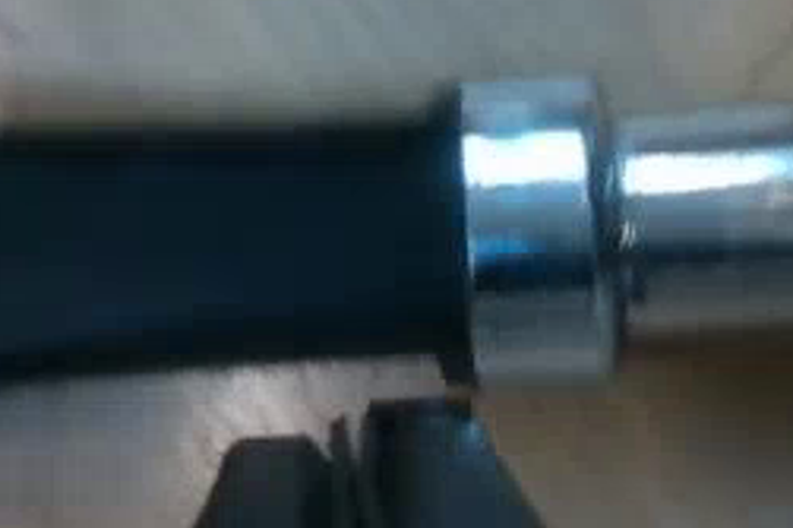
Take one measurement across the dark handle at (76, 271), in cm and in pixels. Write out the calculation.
Physical size ≈ 2.0 cm
Endpoints: (70, 135), (81, 375)
Size in the image = √((81 − 70)² + (375 − 135)²) = 240 px
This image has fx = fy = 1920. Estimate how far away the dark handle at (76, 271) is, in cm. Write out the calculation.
Distance from the camera = focal length × physical size / size in the image = 1920 × 2.0 / 240 = 16.0 cm
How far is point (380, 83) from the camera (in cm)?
17.6
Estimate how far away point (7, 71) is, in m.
0.18
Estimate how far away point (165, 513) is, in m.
0.18
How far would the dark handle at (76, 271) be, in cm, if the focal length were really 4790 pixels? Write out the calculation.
Distance from the camera = focal length × physical size / size in the image = 4790 × 2.0 / 240 = 39.9 cm
